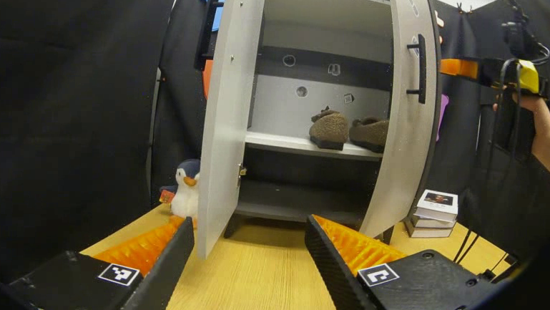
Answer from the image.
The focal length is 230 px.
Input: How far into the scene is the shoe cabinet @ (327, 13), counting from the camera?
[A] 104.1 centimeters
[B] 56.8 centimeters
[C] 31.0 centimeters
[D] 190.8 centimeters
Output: [B]
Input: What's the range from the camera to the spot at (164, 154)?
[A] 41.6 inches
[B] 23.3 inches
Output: [A]
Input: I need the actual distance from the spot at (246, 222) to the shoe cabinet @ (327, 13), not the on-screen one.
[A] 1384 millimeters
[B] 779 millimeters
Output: [B]
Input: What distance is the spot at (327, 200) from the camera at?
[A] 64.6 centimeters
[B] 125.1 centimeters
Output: [A]
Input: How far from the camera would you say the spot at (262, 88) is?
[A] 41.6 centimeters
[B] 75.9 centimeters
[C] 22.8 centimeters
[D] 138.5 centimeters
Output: [B]
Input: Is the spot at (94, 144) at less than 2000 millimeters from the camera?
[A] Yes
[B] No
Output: [A]
